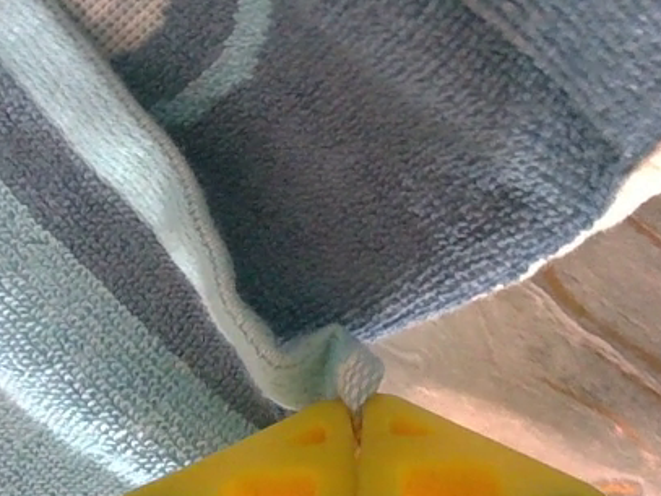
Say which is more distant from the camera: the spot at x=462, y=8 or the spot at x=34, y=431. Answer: spot at x=34, y=431
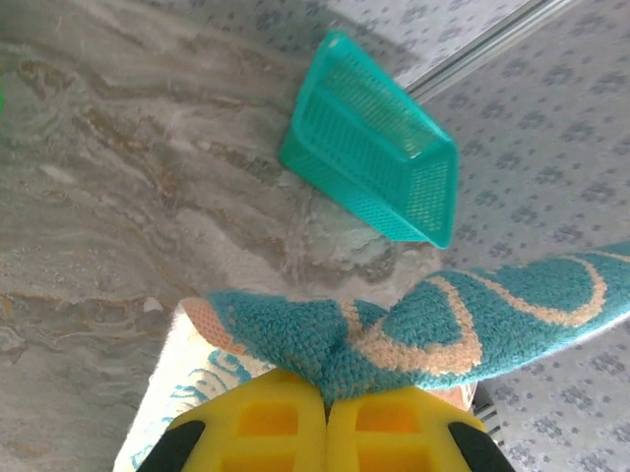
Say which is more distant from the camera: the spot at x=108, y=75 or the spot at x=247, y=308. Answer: spot at x=108, y=75
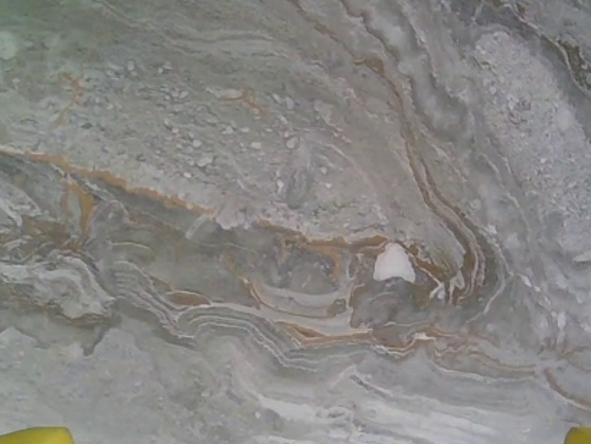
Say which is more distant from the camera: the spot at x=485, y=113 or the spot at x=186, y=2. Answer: spot at x=485, y=113
